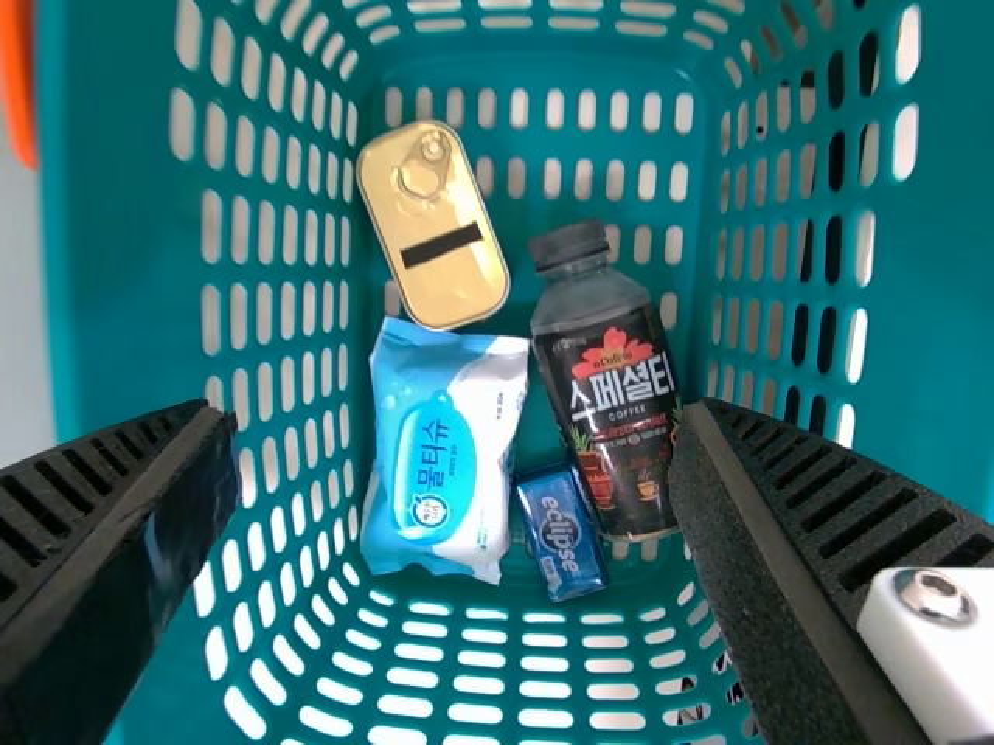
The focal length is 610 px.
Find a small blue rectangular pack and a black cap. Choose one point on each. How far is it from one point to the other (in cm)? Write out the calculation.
Small blue rectangular pack: pixel (559, 536), depth: about 35.3 cm
Black cap: pixel (570, 246), depth: about 29.8 cm
Offset across the image: about 15.9 cm
Depth offset = 35.3 - 29.8 = 5.5 cm
Distance = sqrt(offset across the image^2 + depth offset^2) = sqrt(15.9^2 + 5.5^2) = 16.8 cm
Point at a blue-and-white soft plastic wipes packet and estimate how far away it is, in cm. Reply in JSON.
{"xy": [441, 450], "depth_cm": 31.9}
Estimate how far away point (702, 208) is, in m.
0.34
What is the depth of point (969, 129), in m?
0.17
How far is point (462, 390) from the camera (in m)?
0.32
